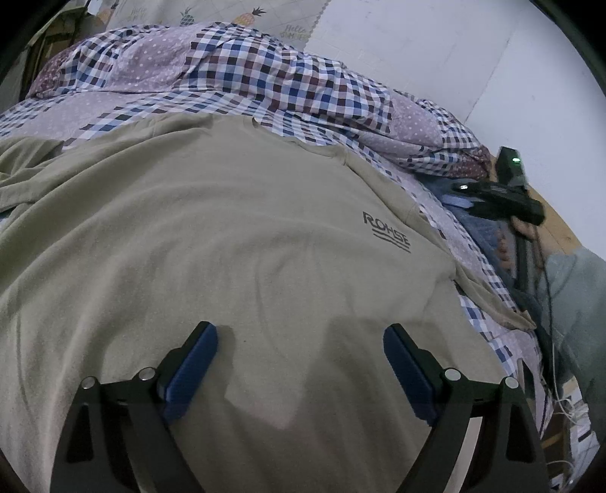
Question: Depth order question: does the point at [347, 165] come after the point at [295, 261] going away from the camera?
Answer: Yes

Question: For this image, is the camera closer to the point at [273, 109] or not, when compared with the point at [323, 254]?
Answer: No

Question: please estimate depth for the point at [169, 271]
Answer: I'd say 122 millimeters.

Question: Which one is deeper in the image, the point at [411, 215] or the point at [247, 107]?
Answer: I think the point at [247, 107].

